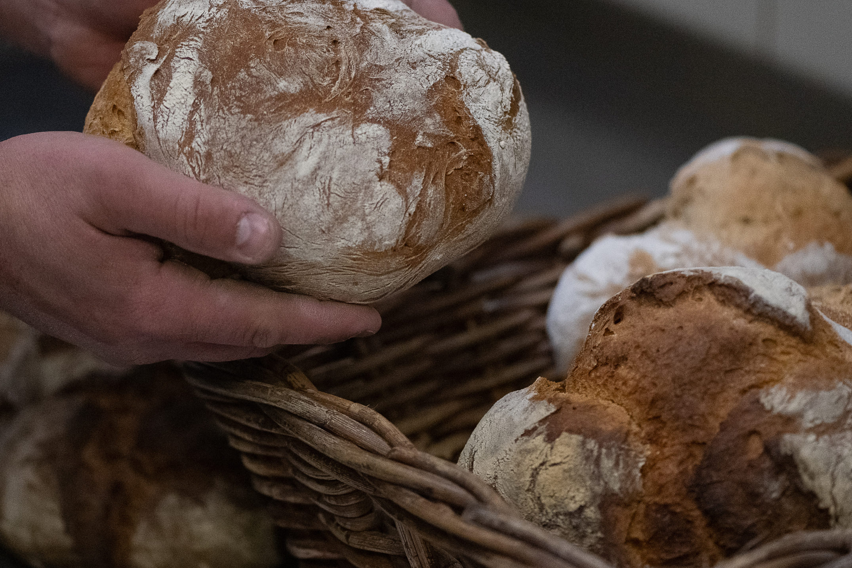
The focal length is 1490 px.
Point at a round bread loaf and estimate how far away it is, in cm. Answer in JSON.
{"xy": [326, 122], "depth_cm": 63.2}
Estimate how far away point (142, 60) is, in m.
0.652
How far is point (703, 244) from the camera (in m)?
0.808
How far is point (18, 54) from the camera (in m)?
0.818
